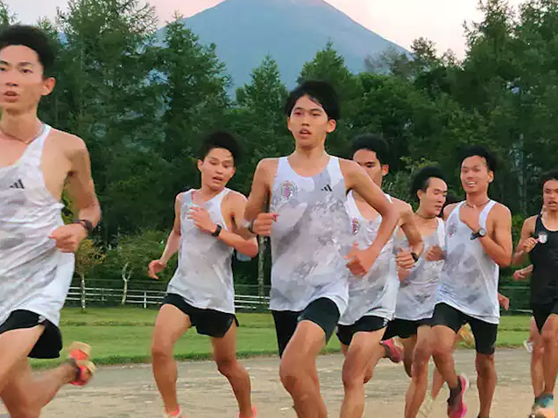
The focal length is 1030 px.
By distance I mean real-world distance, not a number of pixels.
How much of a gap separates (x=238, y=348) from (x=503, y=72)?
184 feet

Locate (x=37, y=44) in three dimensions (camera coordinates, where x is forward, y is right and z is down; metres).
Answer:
(5.45, -1.28, -0.87)

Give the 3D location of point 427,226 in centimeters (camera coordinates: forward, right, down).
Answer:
(963, 138, 17)

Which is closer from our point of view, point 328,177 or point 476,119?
point 328,177

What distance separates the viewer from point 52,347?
17.1 ft

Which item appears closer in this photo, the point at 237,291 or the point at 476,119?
the point at 237,291

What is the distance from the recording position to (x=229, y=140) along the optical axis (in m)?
8.63

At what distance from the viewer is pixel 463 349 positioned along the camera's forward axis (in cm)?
2148

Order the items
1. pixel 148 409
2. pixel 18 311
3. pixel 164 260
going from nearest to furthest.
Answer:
pixel 18 311 → pixel 164 260 → pixel 148 409

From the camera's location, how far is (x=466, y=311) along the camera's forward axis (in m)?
8.88

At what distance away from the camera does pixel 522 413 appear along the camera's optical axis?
11068 mm

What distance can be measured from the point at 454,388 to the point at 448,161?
5894 centimetres

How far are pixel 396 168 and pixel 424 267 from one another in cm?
6072

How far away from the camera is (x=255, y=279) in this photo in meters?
63.2

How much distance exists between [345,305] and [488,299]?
9.01 feet

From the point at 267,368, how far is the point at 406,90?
192ft

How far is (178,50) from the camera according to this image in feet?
235

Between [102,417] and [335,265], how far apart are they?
4892 mm

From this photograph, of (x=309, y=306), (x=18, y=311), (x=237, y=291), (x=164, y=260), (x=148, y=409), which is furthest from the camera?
(x=237, y=291)

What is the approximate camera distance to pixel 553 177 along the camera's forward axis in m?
10.7

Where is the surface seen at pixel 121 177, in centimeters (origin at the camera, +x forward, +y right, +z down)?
(6565, -1008, -204)

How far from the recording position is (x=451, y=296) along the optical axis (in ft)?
29.4
